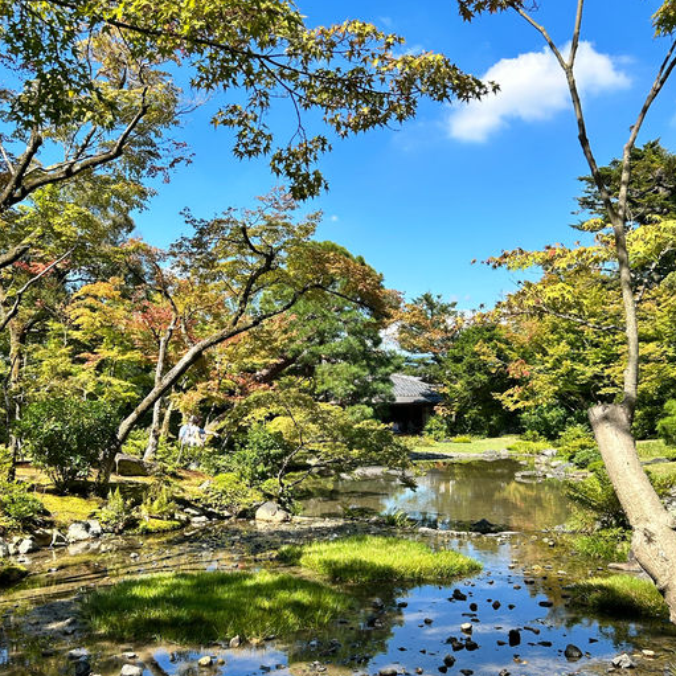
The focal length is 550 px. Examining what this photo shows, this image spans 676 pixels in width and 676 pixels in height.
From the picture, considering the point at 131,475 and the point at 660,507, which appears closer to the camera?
the point at 660,507

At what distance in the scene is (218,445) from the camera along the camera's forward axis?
70.1 ft

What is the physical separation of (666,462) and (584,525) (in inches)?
400

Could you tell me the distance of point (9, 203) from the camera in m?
7.80

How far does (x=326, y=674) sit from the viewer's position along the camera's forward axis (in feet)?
17.5

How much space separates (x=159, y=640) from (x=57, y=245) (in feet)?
24.1

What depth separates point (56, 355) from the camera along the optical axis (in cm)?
1754

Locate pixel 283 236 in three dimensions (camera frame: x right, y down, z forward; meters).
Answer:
(-1.15, -2.12, 11.65)

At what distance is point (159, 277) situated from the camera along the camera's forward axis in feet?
52.6

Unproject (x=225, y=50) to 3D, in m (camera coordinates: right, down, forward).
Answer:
(-0.87, -2.21, 4.33)

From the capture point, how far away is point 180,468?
59.7ft

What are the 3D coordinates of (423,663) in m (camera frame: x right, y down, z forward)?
(0.90, 3.42, 5.67)

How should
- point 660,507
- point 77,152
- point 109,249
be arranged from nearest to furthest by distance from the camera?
point 660,507, point 77,152, point 109,249

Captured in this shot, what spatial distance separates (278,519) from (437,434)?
80.3ft

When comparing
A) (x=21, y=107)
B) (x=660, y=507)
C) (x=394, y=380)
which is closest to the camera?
(x=660, y=507)

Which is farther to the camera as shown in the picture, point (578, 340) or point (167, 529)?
point (578, 340)

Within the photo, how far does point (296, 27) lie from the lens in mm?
4734

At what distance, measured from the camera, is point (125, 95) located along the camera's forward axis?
29.4ft

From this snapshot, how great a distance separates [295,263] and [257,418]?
6.78m

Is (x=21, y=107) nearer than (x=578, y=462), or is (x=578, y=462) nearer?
(x=21, y=107)

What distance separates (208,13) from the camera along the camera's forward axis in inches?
167

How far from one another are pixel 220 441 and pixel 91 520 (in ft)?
33.4

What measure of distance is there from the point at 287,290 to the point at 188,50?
1414 centimetres
